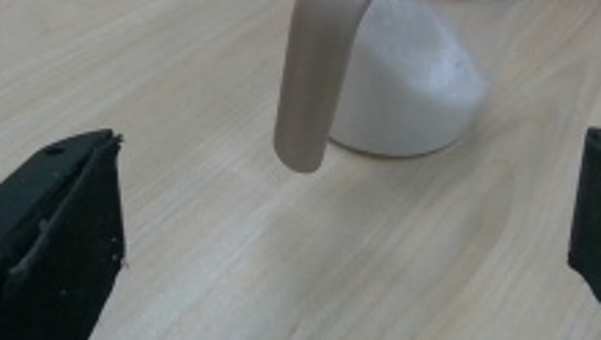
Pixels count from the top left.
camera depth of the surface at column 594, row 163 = 90 mm
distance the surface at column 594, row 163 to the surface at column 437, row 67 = 111 mm
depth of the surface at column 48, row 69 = 238 mm
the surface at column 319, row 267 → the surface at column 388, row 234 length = 28 mm
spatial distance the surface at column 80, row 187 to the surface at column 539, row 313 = 162 mm
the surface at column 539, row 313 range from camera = 195 mm
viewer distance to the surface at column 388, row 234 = 209 mm
